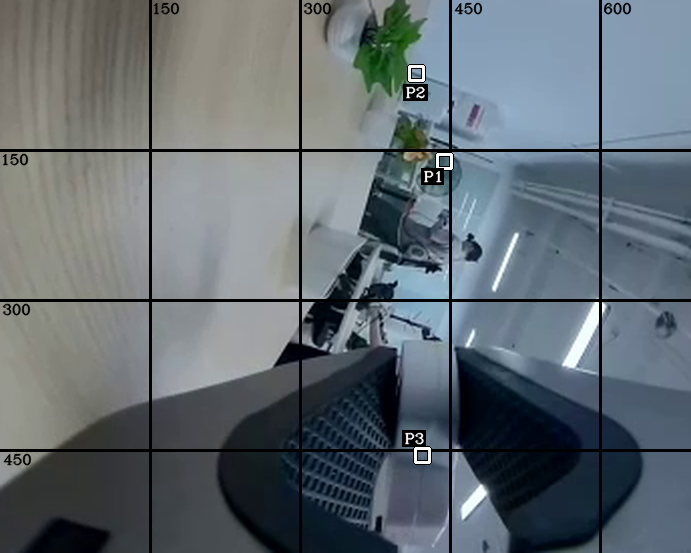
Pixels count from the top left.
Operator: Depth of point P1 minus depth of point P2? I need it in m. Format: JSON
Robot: {"estimate_m": 2.589}
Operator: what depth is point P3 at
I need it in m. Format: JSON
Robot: {"estimate_m": 0.100}
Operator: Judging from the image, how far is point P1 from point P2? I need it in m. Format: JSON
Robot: {"estimate_m": 2.831}
